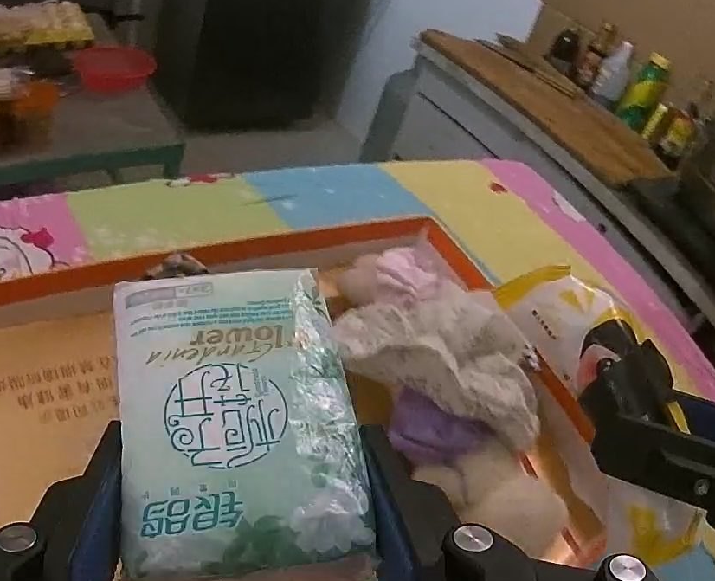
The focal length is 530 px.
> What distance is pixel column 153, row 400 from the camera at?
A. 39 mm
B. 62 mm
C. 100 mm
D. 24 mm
C.
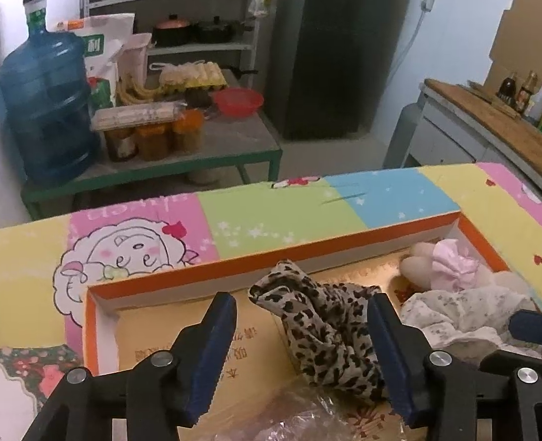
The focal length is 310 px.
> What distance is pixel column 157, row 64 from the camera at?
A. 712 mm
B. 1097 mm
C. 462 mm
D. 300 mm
B.
